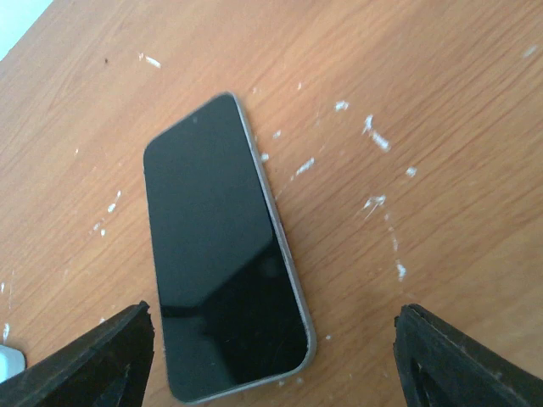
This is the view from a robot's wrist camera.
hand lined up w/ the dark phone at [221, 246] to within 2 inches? Yep.
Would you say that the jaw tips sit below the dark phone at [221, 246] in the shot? Yep.
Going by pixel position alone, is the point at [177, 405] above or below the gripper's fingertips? Below.
